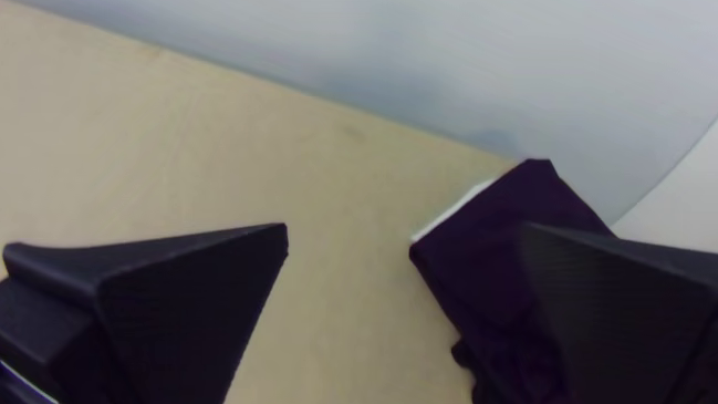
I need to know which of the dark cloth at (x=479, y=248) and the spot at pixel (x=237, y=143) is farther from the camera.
The spot at pixel (x=237, y=143)

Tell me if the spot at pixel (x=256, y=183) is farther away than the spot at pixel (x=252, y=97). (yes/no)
No

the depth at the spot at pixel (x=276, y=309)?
310 mm

